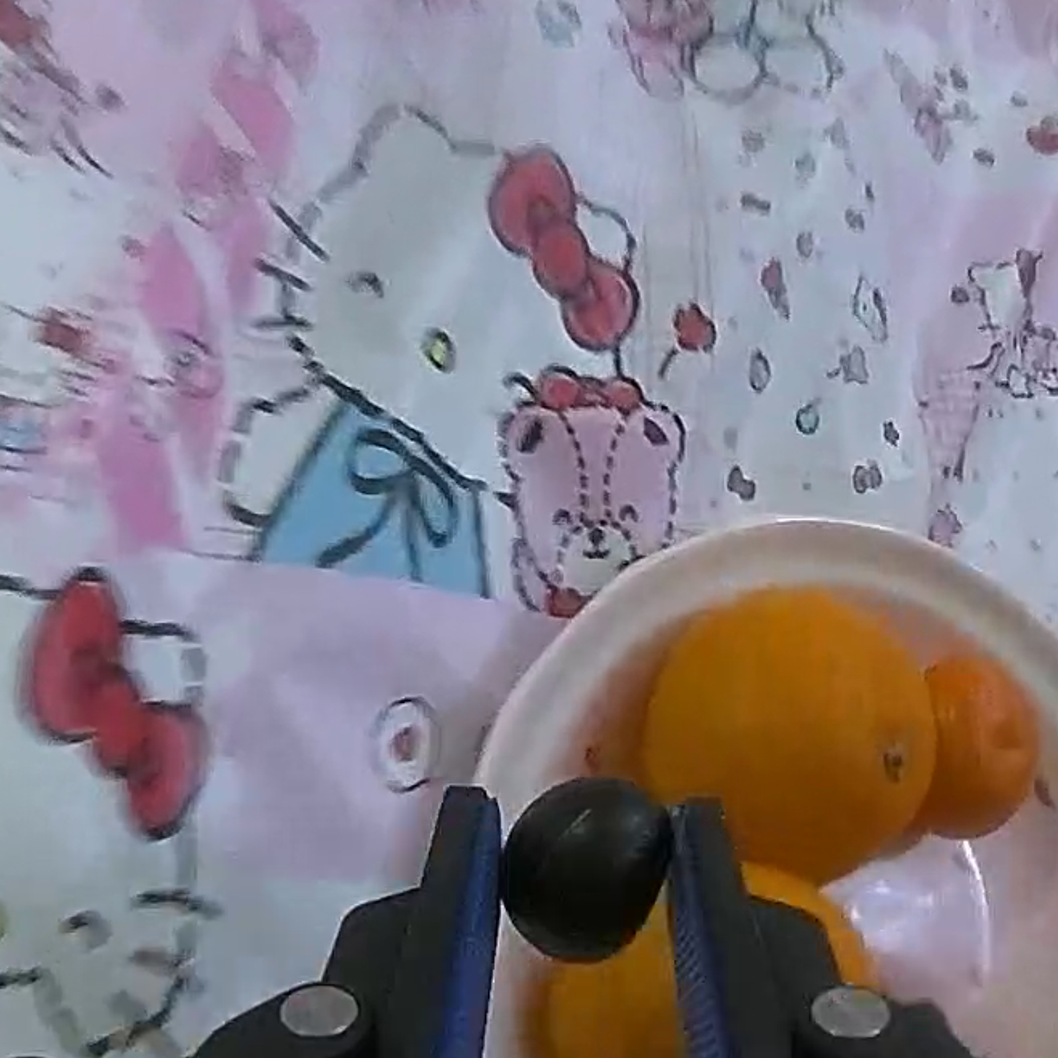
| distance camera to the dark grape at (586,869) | 115 millimeters |
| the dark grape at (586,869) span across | 20 millimeters |
